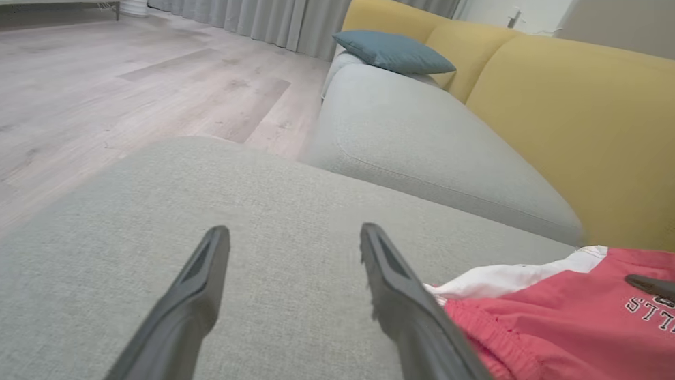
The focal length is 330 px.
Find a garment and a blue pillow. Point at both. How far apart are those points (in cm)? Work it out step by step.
Garment: pixel (600, 357), depth ≈ 20.5 cm
Blue pillow: pixel (393, 52), depth ≈ 157.2 cm
Gap across the image ≈ 87.4 cm
Depth gap = 157.2 − 20.5 = 136.7 cm
Total distance = √(gap across the image² + depth gap²) = √(87.4² + 136.7²) = 162.3 cm
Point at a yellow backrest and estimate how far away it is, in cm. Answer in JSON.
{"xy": [609, 114], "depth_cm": 73.1}
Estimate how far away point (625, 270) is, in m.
0.320
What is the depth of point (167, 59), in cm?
205.2
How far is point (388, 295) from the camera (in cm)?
8.0
